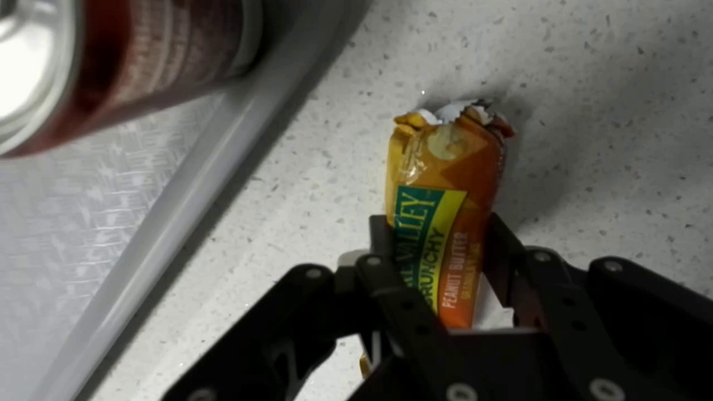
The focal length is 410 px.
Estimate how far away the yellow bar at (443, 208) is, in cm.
14.8
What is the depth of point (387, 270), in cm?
11.9
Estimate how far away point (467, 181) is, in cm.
14.2
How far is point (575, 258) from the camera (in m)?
0.185
